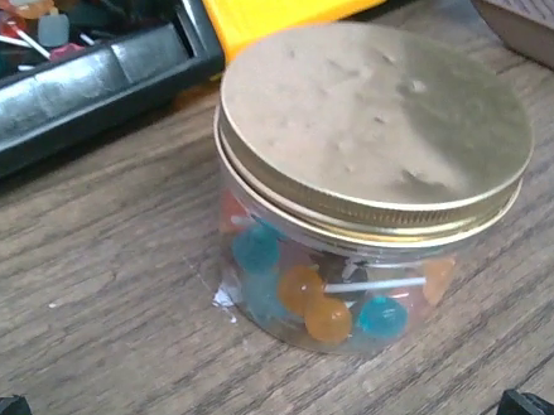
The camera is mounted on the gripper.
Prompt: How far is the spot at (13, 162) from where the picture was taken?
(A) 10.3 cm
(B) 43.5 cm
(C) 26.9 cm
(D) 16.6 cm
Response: D

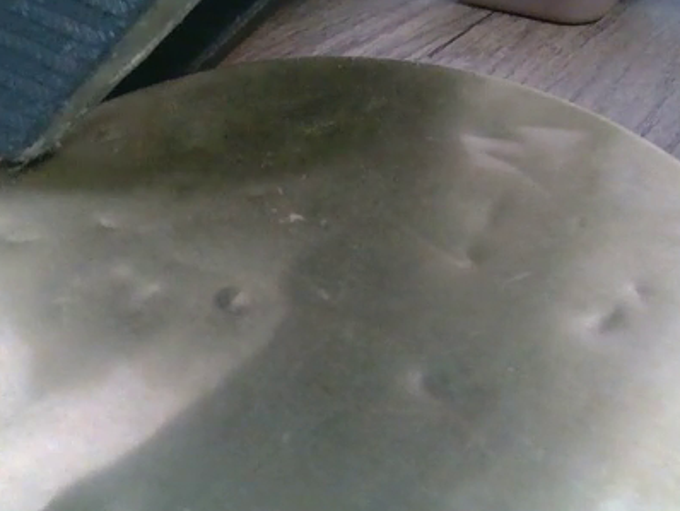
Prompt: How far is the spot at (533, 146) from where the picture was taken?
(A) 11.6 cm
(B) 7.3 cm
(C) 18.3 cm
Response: B

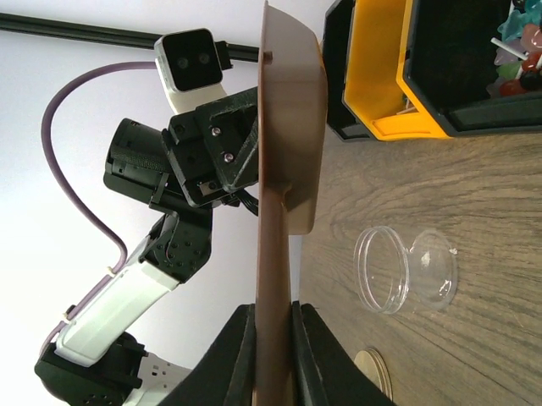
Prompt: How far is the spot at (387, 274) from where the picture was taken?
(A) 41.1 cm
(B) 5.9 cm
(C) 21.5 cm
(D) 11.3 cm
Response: A

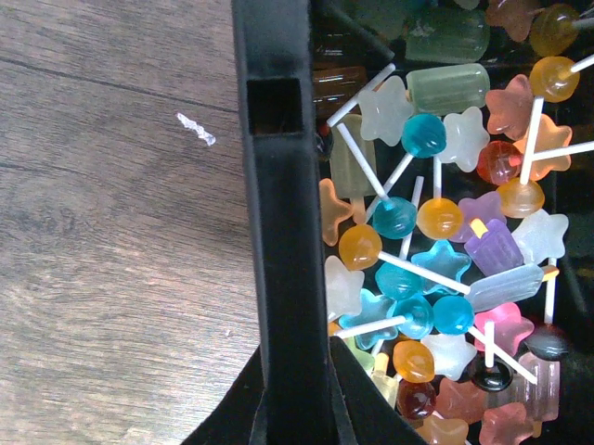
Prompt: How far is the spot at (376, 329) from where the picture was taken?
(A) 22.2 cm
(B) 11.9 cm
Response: B

